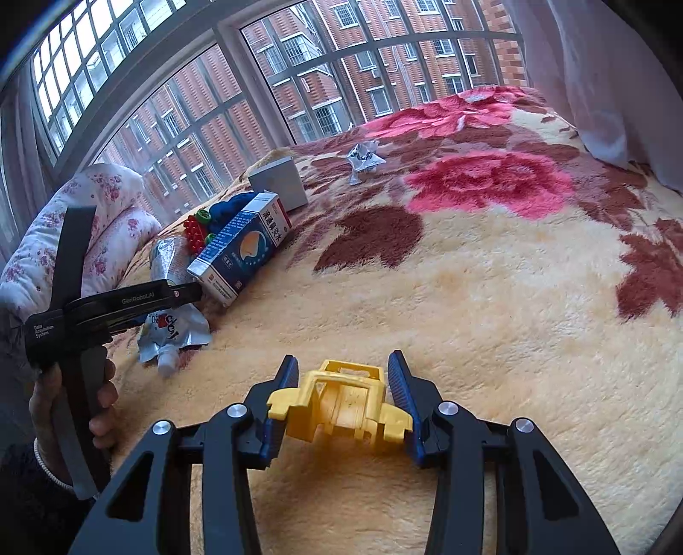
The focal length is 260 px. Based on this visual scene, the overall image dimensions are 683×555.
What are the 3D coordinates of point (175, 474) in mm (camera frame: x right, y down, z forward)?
(-50, 53, 52)

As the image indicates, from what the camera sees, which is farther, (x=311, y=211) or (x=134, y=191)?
(x=134, y=191)

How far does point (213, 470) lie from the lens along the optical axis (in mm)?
51

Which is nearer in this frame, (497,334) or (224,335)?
(497,334)

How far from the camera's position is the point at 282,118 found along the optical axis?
490mm

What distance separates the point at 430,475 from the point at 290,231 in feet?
0.868

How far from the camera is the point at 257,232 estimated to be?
238mm

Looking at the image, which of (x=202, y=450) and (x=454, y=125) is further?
(x=454, y=125)

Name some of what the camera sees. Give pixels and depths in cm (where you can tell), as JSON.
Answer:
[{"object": "yellow toy", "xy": [342, 406], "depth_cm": 8.8}, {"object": "white curtain", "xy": [598, 77]}, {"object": "crumpled silver wrapper", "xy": [363, 156], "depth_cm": 32.8}]

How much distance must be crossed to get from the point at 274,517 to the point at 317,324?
0.413ft

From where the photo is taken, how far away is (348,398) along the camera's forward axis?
90 millimetres

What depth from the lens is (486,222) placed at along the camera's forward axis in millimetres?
191

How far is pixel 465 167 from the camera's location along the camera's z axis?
0.257 m

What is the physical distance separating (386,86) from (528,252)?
62.4 cm

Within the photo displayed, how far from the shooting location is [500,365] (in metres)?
0.099

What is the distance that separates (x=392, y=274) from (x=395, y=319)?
0.152 feet

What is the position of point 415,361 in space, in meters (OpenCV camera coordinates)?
(0.035, 0.031, 0.120)

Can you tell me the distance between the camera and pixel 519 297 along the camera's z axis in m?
0.125
